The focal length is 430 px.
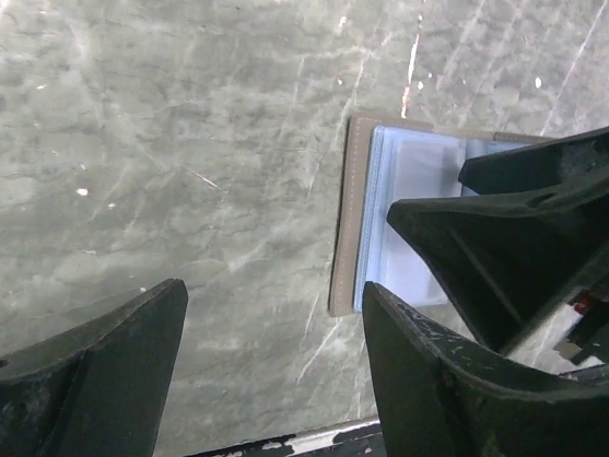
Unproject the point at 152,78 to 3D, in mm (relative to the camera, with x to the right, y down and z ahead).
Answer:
(-57, -56, 158)

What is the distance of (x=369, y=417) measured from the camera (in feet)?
0.850

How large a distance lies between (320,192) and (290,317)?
0.209 feet

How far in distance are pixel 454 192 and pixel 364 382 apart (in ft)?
0.408

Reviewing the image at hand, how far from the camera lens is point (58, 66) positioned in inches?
5.56

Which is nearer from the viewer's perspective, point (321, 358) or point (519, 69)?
point (321, 358)

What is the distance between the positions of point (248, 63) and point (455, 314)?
0.207 metres

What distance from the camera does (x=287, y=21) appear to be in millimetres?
184

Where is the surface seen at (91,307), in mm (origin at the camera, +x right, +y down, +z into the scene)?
(-82, 30, 160)

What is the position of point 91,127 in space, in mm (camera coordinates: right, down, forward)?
(-76, -36, 150)

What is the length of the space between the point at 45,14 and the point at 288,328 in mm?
161

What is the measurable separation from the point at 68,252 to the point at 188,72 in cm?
8.1

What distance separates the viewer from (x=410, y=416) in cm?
9.8

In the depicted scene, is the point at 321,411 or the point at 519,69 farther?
the point at 519,69

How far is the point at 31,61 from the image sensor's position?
13.7 centimetres

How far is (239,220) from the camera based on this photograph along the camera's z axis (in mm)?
188

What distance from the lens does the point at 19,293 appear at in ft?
0.479

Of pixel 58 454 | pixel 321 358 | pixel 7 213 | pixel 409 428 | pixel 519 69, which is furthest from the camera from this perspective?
pixel 519 69

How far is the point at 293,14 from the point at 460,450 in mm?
175

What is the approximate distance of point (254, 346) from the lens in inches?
8.03

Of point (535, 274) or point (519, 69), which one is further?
point (519, 69)

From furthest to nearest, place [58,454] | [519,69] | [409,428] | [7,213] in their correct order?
[519,69], [7,213], [409,428], [58,454]

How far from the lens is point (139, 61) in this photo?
15.5cm
